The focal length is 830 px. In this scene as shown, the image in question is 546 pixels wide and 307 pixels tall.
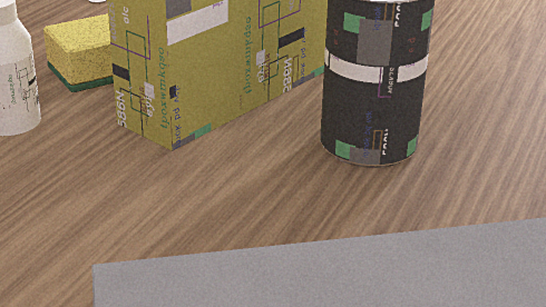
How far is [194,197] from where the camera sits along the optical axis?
520mm

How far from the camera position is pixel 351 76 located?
522mm

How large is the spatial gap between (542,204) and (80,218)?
0.926 feet

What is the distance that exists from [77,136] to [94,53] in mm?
83

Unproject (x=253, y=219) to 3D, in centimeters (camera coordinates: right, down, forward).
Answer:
(-1.2, 4.0, 50.2)

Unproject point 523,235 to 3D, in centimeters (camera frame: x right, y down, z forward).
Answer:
(11.2, 3.6, 38.2)

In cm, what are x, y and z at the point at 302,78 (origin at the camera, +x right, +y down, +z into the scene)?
(2.3, -6.0, 65.9)

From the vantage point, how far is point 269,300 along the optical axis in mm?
339

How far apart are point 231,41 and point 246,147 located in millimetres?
74

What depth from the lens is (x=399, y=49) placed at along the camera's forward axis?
1.670 ft

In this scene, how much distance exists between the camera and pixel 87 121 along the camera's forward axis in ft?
1.97

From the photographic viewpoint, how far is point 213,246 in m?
0.48

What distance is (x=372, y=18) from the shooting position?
0.50 metres

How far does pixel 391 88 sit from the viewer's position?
1.712 ft

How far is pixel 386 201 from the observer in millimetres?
522
